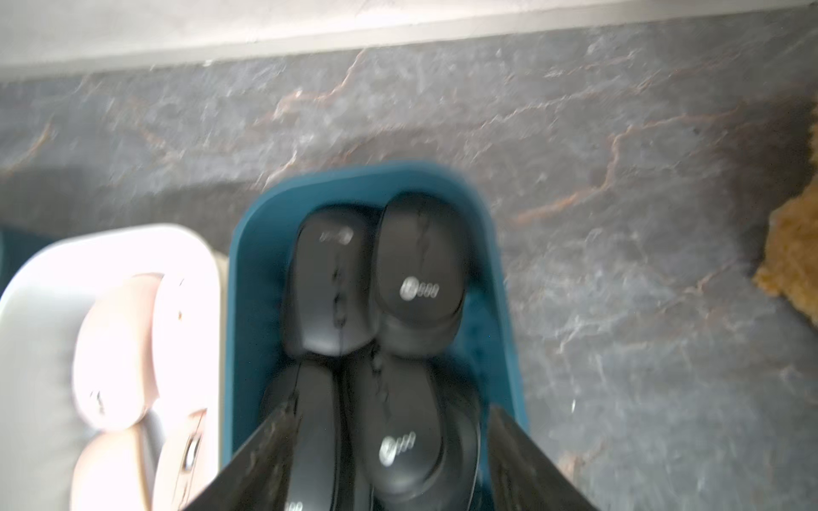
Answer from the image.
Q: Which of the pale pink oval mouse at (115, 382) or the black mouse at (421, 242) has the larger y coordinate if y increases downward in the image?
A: The pale pink oval mouse.
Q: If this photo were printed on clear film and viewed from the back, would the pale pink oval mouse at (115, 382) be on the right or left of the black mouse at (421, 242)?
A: Right.
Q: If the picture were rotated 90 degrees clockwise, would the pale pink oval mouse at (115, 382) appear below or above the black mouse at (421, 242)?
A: Above.
